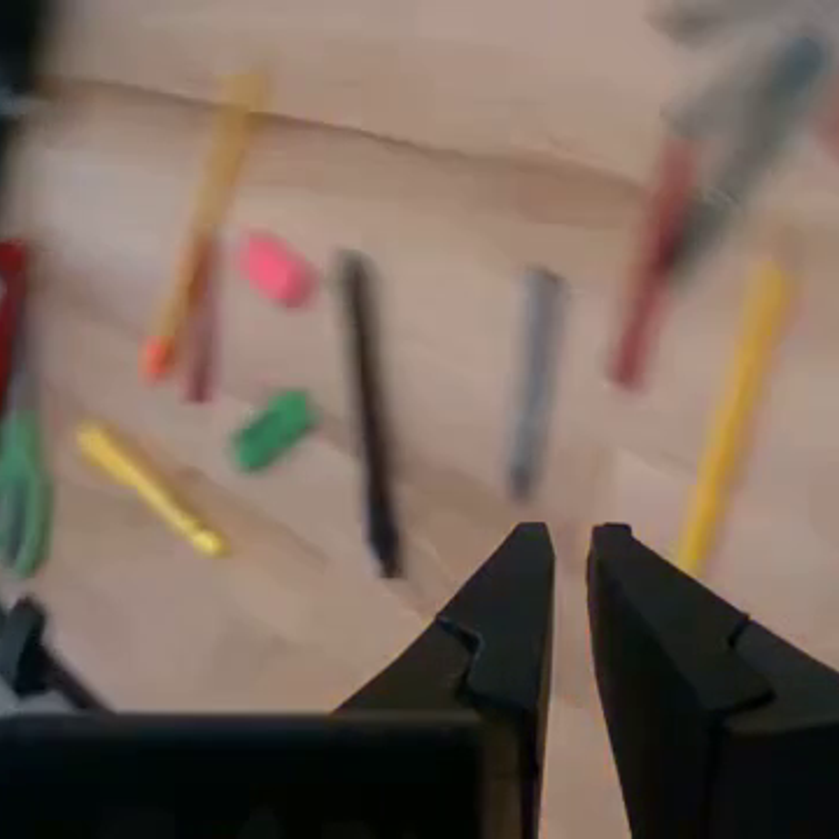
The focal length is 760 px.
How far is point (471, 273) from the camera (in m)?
0.309
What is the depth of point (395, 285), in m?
0.330
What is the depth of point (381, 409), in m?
0.329
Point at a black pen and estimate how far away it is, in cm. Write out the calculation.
Location: (383, 537)
Endpoints: (353, 252), (386, 576)
Apparent size = sqrt((386 - 353)^2 + (576 - 252)^2) = 326 px
Real size: about 14.6 cm
Depth = focal length * real size / apparent size = 760 * 14.6 / 326 = 34.0 cm
